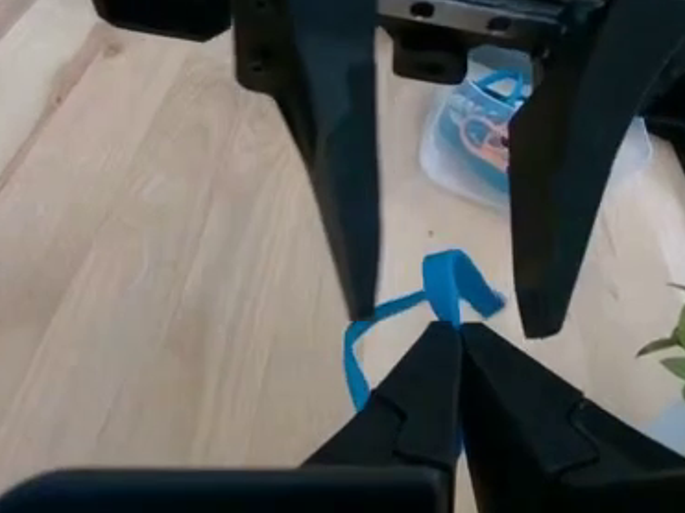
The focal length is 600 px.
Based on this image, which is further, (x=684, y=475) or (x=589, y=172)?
(x=589, y=172)

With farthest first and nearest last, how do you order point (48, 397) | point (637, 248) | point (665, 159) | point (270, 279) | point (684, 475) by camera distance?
point (665, 159) → point (637, 248) → point (270, 279) → point (48, 397) → point (684, 475)

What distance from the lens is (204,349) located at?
27.7cm

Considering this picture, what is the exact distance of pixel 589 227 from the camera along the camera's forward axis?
4.89 inches

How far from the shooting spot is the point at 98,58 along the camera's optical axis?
36.8 centimetres

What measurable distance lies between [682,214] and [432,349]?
18.97 inches

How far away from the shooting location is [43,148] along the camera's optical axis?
317 mm

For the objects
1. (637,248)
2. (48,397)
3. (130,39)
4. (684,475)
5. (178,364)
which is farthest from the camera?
(637,248)

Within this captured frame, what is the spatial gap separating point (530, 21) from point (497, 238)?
0.250 meters

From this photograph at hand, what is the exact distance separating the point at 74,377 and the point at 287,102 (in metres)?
0.163

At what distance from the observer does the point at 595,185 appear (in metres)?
0.125

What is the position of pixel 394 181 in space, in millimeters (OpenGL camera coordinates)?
(35, 49, -388)

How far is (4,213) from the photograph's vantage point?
28.7cm

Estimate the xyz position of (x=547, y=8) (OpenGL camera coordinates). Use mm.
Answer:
(53, 64, -148)

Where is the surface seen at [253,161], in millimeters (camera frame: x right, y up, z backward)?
(-51, 56, -358)

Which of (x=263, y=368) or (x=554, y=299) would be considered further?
(x=263, y=368)

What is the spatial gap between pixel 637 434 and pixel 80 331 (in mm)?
248

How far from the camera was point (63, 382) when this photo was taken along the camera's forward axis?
25.0 cm

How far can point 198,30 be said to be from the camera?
6.44 inches

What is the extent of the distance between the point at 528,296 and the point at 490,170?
29.5 cm

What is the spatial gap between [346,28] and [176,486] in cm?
10.5

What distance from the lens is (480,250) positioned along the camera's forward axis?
0.376 meters

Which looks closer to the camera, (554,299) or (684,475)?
(684,475)
